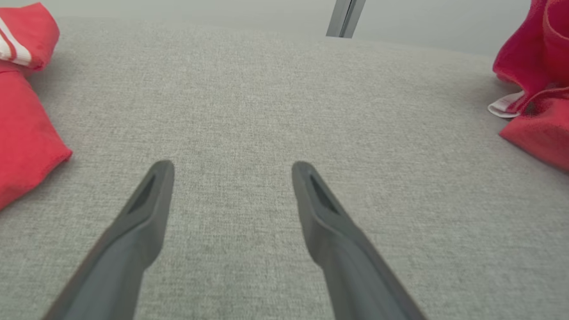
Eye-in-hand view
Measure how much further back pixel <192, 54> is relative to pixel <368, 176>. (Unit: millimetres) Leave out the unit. 83
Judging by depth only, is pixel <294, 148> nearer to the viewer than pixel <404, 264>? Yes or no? no
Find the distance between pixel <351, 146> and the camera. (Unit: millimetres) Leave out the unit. 219
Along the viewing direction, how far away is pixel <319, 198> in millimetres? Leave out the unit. 92
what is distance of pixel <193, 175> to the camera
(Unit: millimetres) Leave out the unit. 177
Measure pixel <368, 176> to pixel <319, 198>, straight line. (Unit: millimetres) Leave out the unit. 117
